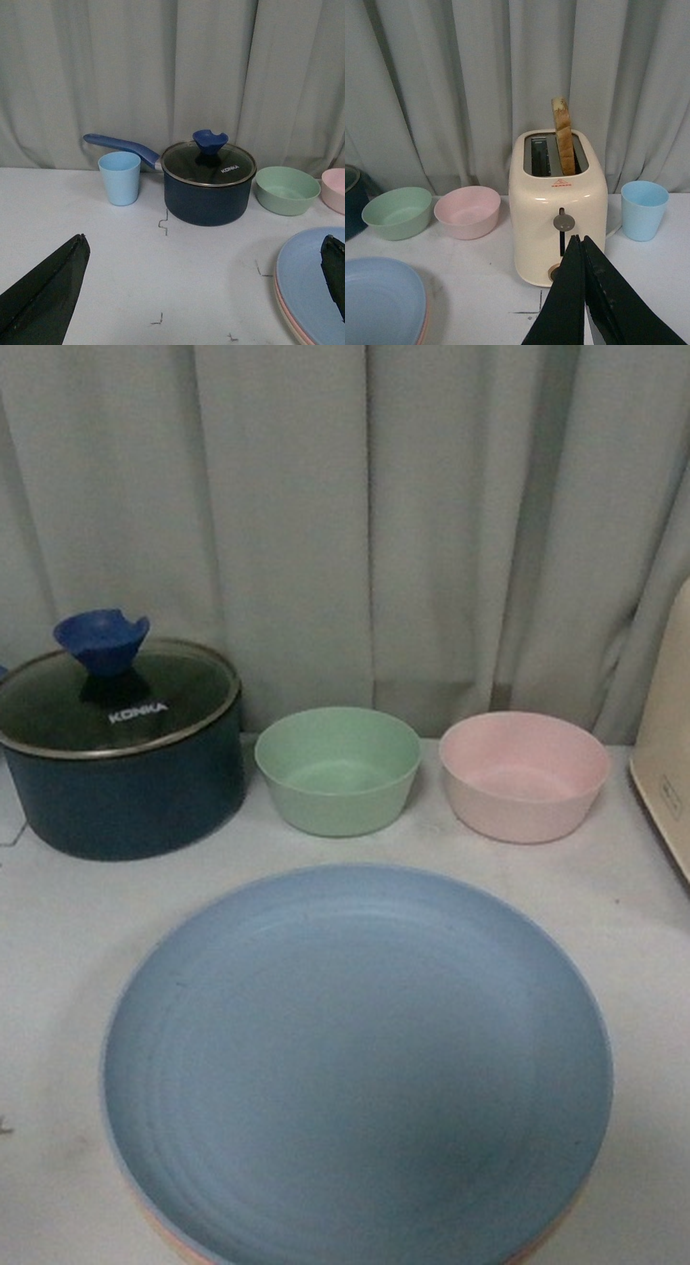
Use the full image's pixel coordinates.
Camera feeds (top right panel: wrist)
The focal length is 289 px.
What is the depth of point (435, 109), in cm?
49.7
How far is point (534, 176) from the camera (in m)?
0.380
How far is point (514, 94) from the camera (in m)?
0.463
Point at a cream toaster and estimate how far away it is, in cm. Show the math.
Location: (559, 206)
Edges: (509, 211), (607, 202)
Apparent span = sqrt((607 - 509)^2 + (211 - 202)^2) = 98 px
Real span ≈ 12.4 cm
Depth = focal length * real span / apparent span = 289 * 12.4 / 98 = 36.6 cm
